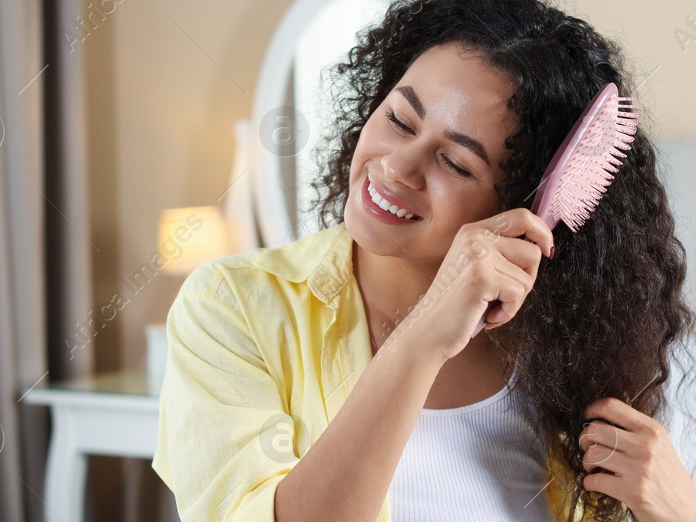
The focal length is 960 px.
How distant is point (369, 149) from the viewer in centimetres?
92

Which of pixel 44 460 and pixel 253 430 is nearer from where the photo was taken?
pixel 253 430

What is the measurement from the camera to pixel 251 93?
2487mm

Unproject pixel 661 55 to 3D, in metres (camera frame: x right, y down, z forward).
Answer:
(0.69, -0.45, 2.07)

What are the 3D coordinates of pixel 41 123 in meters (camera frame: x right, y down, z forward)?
(-0.72, -0.33, 2.37)

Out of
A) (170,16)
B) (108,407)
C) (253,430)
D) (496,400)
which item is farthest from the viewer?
(170,16)

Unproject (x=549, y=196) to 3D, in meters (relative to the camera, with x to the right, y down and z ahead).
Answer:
(0.18, -0.06, 0.87)

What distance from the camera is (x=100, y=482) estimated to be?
103 inches

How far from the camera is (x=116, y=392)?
216cm

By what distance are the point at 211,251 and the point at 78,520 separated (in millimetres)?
700

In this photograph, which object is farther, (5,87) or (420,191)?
(5,87)

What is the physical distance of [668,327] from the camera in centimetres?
102

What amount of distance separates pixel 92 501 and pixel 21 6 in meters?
1.22

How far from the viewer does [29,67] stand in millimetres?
2283

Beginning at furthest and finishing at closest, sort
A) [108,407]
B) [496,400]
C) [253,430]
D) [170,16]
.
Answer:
[170,16] > [108,407] > [496,400] > [253,430]

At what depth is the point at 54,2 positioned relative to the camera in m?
2.44

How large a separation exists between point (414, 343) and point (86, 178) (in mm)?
1856

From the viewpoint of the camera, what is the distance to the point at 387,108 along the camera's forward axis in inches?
36.5

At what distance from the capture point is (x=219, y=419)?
32.4 inches

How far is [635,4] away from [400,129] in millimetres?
1383

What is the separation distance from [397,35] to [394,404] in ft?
1.56

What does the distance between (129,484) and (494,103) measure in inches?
77.7

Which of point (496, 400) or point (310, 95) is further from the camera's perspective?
point (310, 95)
